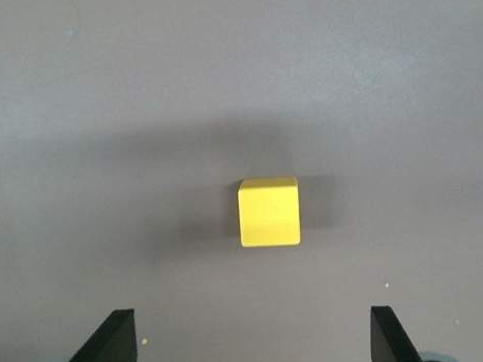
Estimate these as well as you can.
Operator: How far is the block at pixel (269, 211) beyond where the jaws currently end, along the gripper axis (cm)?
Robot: approximately 16.7 centimeters
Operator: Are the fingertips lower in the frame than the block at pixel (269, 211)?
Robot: yes
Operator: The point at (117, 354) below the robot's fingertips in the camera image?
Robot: yes
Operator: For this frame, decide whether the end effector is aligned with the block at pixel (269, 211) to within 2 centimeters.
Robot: yes
